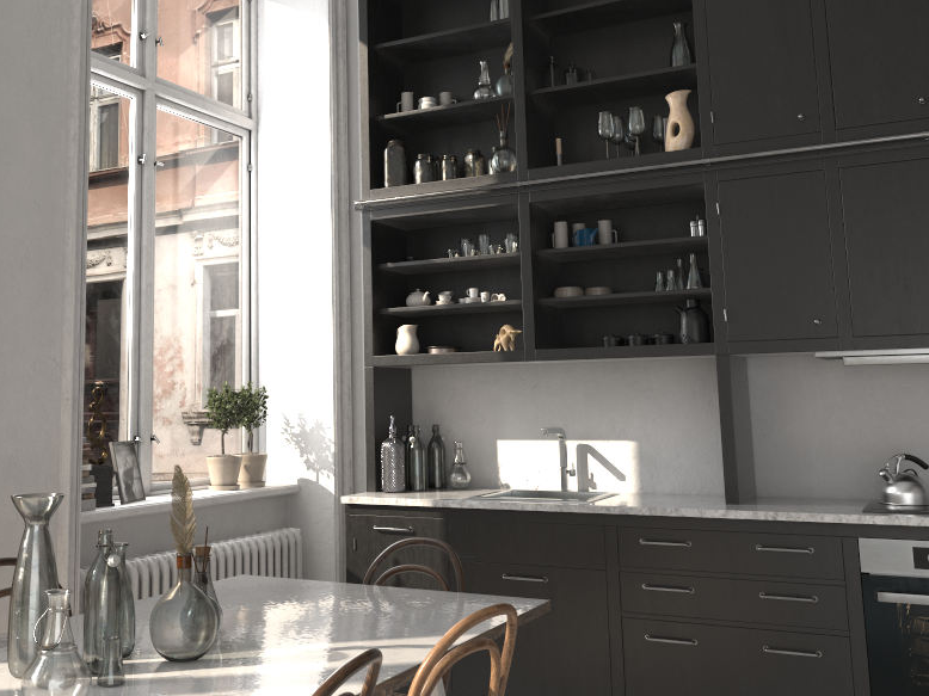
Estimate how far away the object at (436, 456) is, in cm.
510.9
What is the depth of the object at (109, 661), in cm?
222.7
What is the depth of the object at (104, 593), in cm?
235.7
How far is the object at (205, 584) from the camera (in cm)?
264.1
